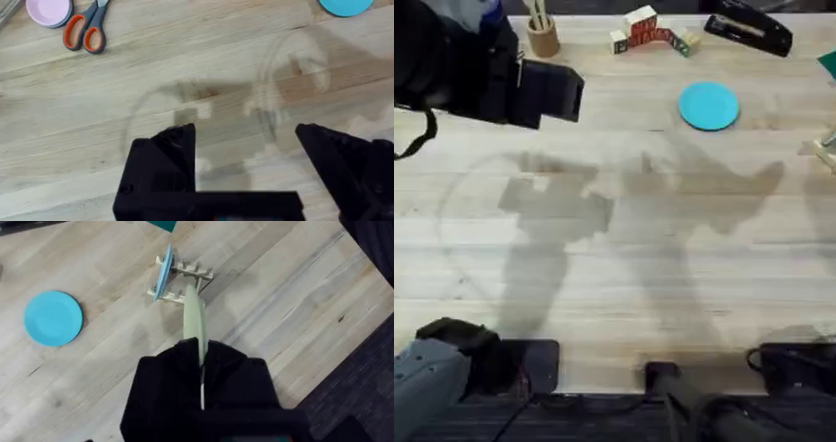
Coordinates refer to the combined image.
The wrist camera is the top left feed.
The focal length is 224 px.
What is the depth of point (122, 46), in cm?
43.3
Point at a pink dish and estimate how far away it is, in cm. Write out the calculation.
Location: (48, 9)
Opposite edges: (28, 14), (73, 14)
Apparent size = 73 - 28 = 45 px
Real size ≈ 8.0 cm
Depth = focal length · real size / apparent size = 224 · 8.0 / 45 = 39.8 cm
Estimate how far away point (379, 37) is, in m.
0.429
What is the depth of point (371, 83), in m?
0.431
